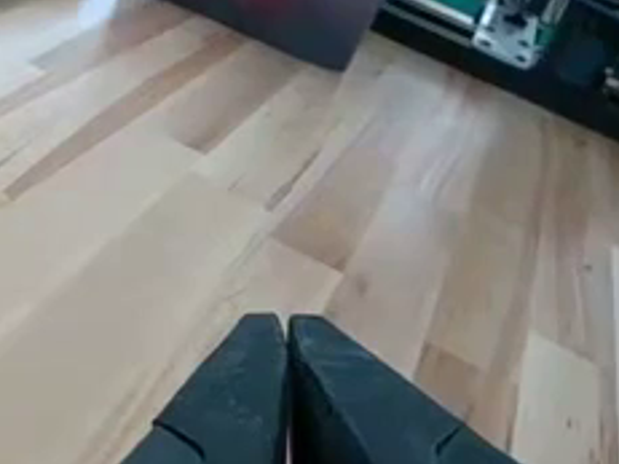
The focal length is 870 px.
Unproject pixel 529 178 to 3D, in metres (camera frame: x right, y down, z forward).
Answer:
(0.141, -0.035, 0.583)

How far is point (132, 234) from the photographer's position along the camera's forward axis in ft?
1.20

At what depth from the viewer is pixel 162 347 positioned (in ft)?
1.03

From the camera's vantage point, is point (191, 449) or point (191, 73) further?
point (191, 73)

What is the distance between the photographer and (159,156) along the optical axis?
1.406ft

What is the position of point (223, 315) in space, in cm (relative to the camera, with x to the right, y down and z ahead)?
(-3.5, 3.3, 34.3)

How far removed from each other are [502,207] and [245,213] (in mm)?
185

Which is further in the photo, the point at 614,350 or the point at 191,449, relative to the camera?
the point at 614,350

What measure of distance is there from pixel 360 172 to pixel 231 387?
0.42 meters

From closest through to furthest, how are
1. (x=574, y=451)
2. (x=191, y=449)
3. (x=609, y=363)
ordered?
(x=191, y=449)
(x=574, y=451)
(x=609, y=363)

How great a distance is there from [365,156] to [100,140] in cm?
16.8

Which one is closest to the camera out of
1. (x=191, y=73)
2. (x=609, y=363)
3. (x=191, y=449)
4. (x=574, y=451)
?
(x=191, y=449)

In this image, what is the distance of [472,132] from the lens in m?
0.62

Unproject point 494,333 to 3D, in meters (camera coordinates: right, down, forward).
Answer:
(0.083, 0.046, 0.408)

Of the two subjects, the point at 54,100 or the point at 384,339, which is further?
the point at 54,100

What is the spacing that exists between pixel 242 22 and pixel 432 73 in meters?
0.17

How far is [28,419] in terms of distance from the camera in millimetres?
264

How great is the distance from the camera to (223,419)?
75 millimetres

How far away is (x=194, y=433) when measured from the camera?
0.07m

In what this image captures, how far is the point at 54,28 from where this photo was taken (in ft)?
1.66

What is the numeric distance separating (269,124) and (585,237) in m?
0.20

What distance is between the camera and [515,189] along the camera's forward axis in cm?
56.2

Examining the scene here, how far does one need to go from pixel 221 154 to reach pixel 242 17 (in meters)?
0.18
